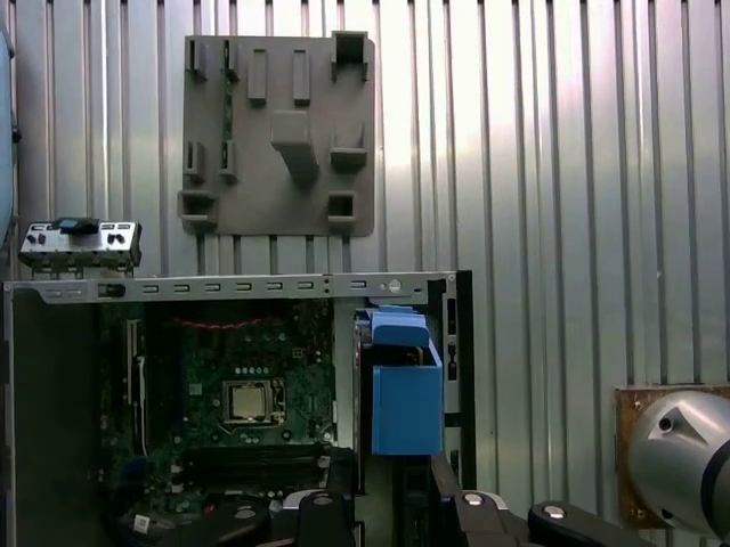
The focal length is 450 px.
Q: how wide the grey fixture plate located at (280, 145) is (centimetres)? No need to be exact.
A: about 20 cm
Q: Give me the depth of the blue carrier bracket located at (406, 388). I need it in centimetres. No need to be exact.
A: about 12 cm
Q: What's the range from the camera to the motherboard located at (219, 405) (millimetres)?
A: about 468 mm
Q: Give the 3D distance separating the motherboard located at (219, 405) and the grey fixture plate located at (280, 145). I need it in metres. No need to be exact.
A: about 0.28 m
